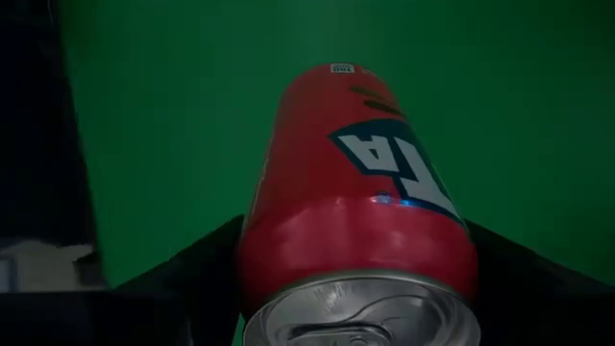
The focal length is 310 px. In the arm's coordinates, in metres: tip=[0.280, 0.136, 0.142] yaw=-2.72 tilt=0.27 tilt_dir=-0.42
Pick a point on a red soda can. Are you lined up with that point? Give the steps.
Red soda can: at (356, 192)
Spot straight below the gripper: (340, 226)
Offset right in the image: about 0.006 m
Offset up in the image: about 0.020 m
Image right, in the arm's axes = (cos(yaw), sin(yaw)) = (cos(-2.72), sin(-2.72)) = (-0.912, -0.409)
Image up, in the arm's axes = (-sin(yaw), cos(yaw)) = (0.409, -0.912)
Move = offset right * image right + offset up * image up = 0.006 * (-0.912, -0.409) + 0.020 * (0.409, -0.912) = (0.003, -0.021) m
Target = tip + move = (0.280, 0.136) + (0.003, -0.021) = (0.283, 0.115) m
Distance to move = sqrt(0.003^2 + (-0.021)^2) = 0.021 m
Lined up (within 0.02 m)? 0.021 >= 0.02, so no
